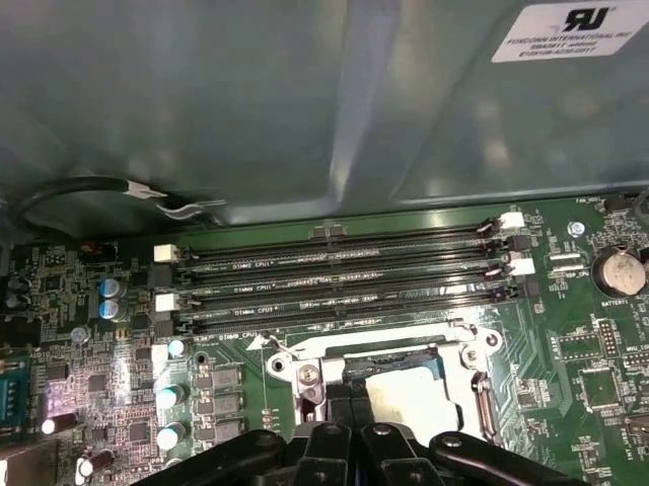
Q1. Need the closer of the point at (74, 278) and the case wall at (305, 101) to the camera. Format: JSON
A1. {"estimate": "case wall at (305, 101)"}

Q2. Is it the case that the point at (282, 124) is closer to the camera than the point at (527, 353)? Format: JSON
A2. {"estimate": true}

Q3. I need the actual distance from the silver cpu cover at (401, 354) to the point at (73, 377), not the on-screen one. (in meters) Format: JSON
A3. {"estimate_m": 0.137}

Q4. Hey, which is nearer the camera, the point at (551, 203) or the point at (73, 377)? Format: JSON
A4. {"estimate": "point at (73, 377)"}

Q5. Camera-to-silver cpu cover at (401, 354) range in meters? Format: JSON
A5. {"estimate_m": 0.170}

